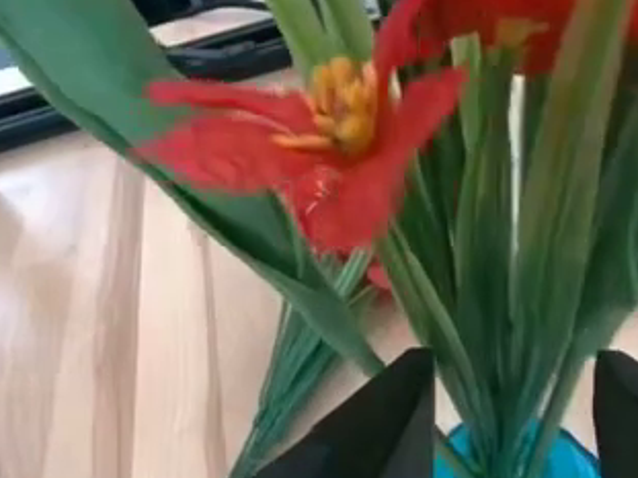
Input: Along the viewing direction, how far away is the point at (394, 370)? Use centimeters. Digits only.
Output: 9.3
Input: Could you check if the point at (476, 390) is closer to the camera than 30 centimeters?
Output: yes
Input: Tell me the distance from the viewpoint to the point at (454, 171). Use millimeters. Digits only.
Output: 104
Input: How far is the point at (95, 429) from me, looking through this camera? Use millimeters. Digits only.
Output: 381
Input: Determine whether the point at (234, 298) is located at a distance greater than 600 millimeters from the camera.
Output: no
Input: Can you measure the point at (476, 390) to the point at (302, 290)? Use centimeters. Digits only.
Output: 3.7
